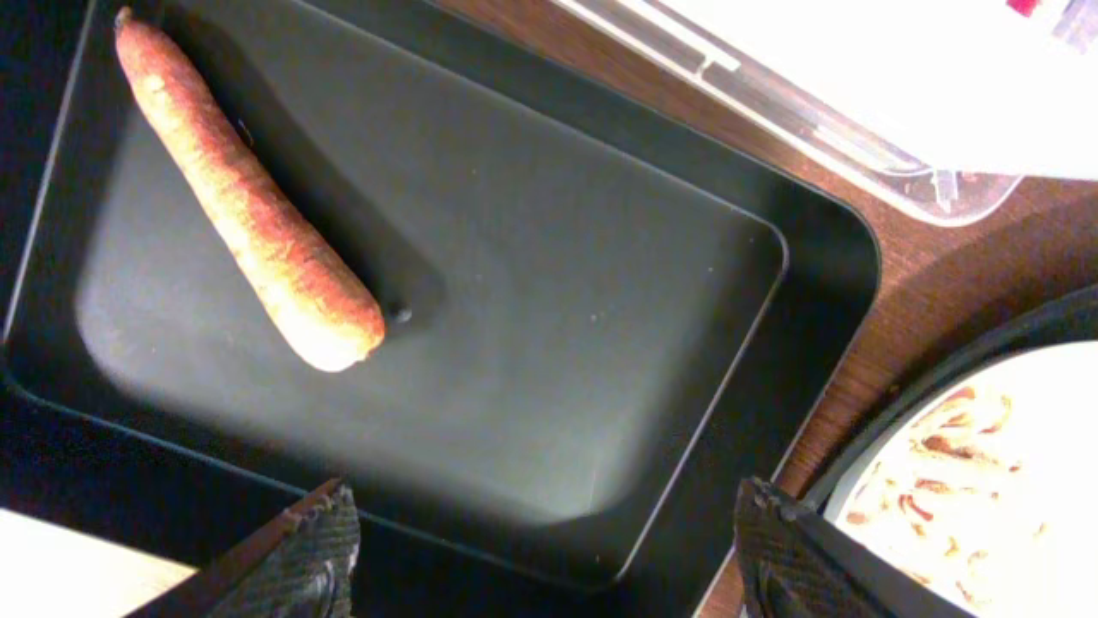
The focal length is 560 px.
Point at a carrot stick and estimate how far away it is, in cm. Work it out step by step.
Location: (249, 217)
Opposite edges: (115, 41), (363, 362)
Size in pixels = √((363 - 115)² + (362 - 41)²) = 406 px
Actual size ≈ 12.6 cm
Distance from the camera = focal length × actual size / size in pixels = 560 × 12.6 / 406 = 17.4 cm
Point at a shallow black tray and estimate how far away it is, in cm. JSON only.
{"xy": [513, 344], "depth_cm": 21.0}
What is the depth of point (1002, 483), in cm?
23.0
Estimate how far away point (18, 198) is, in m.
0.179
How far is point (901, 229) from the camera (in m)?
0.212
